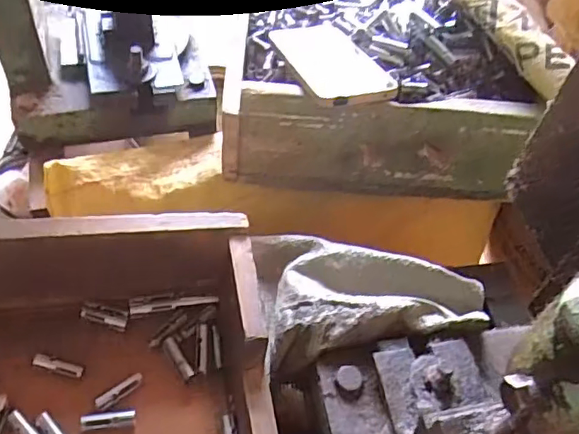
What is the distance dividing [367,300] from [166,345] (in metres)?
0.162

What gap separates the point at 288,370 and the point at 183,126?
0.325m

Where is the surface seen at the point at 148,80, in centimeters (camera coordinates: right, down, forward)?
(-15.5, -15.0, 60.8)

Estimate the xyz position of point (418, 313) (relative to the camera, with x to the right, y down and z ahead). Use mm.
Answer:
(101, 75, 431)

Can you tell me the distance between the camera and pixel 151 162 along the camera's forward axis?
0.603 metres

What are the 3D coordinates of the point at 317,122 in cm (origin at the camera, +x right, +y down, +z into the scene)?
(2.7, -9.0, 53.1)

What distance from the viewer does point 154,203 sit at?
58.1cm

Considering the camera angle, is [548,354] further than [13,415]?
No

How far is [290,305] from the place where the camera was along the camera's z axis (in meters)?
0.445

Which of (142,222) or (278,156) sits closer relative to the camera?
(142,222)

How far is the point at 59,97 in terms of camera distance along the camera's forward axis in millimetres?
597

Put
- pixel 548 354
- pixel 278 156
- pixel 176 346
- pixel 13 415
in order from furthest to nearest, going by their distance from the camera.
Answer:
1. pixel 278 156
2. pixel 176 346
3. pixel 13 415
4. pixel 548 354

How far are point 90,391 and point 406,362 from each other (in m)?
0.232

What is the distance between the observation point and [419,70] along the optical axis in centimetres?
56.0

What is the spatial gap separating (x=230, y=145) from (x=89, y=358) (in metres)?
0.240

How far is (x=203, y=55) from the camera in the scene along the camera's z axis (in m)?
0.667

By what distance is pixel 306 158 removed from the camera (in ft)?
1.857

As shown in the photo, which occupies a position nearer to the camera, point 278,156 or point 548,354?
point 548,354

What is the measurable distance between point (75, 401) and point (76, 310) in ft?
0.240

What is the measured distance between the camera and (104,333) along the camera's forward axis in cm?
43.1

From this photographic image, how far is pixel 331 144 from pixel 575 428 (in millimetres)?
377

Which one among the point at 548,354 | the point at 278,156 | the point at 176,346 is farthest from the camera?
the point at 278,156

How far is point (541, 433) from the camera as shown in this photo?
0.748 feet
